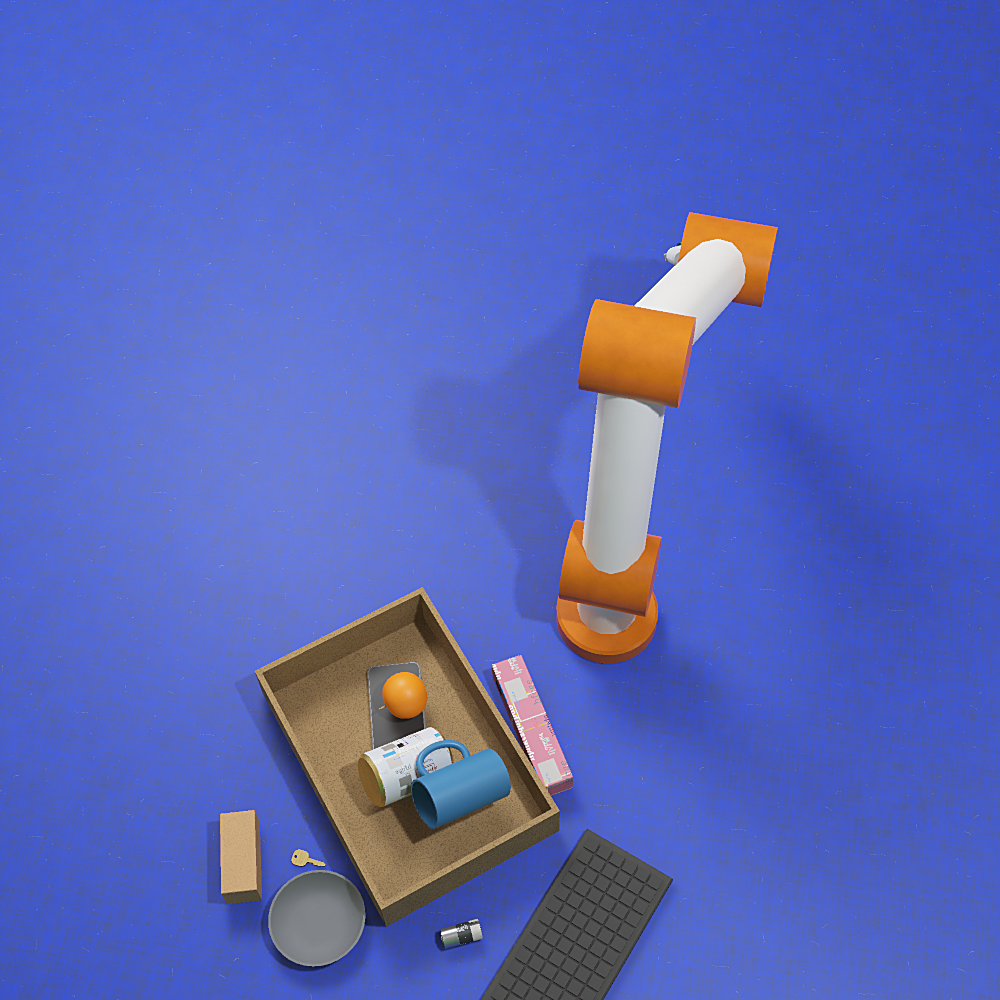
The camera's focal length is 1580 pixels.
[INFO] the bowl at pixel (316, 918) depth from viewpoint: 205 cm.
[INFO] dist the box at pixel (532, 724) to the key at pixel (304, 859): 35 cm.
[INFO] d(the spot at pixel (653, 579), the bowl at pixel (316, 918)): 63 cm.
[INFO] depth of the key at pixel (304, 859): 209 cm.
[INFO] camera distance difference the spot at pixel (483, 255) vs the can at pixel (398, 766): 57 cm.
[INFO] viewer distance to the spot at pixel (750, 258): 207 cm.
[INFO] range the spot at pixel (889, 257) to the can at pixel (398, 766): 121 cm.
